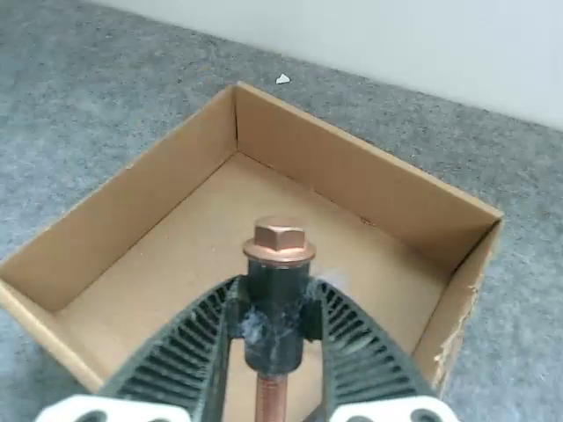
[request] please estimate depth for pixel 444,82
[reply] 294 mm
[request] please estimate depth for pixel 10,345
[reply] 186 mm
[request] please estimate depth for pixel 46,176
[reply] 247 mm
